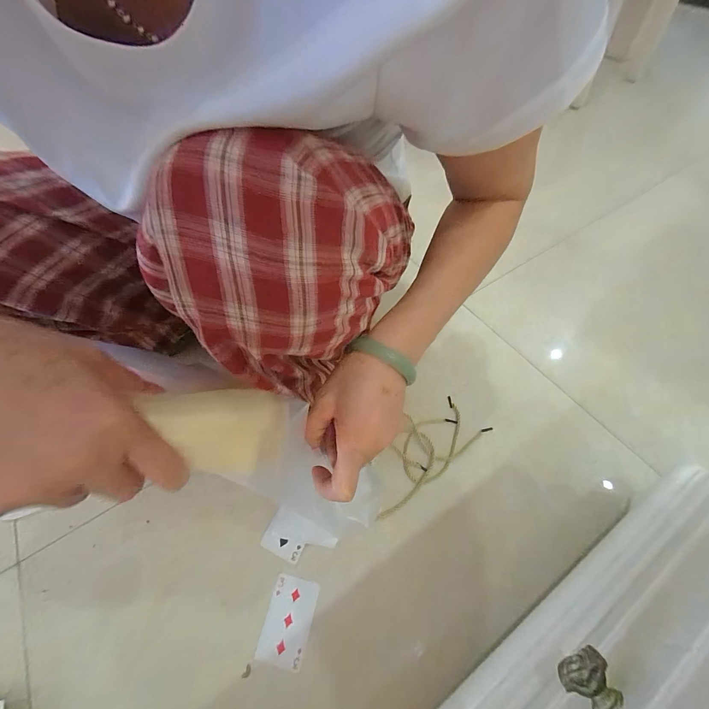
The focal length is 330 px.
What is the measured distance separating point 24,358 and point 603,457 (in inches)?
25.15

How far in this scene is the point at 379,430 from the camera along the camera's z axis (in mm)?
251

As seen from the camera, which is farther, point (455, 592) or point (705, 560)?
point (455, 592)

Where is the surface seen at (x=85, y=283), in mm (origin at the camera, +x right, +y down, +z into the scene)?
(-253, -67, 308)

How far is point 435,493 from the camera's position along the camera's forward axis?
469 millimetres

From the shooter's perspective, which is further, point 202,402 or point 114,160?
point 202,402

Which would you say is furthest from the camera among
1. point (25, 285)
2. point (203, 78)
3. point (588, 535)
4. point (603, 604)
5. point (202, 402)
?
point (588, 535)

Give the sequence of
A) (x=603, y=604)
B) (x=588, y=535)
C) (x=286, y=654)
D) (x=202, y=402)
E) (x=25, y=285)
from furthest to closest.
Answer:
(x=588, y=535)
(x=286, y=654)
(x=603, y=604)
(x=25, y=285)
(x=202, y=402)

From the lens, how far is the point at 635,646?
0.235 metres

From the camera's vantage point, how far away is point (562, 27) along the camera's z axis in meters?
0.159

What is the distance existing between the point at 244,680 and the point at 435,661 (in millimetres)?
215

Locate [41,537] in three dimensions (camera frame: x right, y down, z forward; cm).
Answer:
(-42.5, 24.8, 44.6)

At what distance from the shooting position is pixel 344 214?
16.4 cm

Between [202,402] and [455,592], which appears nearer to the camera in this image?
[202,402]

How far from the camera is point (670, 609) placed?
243 mm

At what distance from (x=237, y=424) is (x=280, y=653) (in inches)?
12.51

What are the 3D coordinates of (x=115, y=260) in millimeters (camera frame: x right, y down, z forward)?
(-235, -93, 323)

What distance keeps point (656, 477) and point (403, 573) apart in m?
0.382

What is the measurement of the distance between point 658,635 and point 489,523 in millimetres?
228

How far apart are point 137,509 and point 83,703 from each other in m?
0.196

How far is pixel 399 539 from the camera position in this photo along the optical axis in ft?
1.432

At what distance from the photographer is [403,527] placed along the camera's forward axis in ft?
1.458

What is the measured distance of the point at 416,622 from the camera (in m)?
0.392
